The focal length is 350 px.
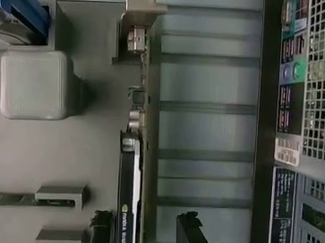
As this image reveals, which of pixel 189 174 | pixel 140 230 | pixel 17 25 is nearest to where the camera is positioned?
pixel 17 25

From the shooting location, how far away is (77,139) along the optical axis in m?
0.283

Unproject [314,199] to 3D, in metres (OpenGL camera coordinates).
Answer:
(0.110, -0.057, -0.267)

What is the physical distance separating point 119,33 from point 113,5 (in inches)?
2.03

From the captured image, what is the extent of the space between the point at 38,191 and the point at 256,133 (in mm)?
176

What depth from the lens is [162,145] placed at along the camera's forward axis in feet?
0.972

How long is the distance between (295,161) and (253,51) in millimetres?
99

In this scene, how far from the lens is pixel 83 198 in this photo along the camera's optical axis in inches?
10.83

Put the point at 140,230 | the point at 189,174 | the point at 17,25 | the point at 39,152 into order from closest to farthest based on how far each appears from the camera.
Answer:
the point at 17,25 → the point at 140,230 → the point at 39,152 → the point at 189,174

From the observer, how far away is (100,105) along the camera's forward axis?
284mm

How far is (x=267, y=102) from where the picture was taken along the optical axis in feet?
0.939

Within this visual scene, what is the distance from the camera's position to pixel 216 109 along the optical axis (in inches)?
11.79

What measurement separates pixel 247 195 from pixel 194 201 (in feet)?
0.147

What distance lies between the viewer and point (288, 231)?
0.291 meters

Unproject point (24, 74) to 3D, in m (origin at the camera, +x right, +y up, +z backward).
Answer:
(-0.057, 0.019, -0.140)

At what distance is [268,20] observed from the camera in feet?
0.928

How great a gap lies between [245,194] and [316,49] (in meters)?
0.130

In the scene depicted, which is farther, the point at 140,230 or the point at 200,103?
the point at 200,103

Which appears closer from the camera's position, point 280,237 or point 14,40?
point 14,40

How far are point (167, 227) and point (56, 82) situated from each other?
19.6 centimetres

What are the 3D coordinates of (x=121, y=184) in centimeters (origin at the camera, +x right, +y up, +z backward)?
(-2.5, -3.8, -21.3)

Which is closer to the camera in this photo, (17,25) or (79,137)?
(17,25)

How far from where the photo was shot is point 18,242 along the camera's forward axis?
278 millimetres
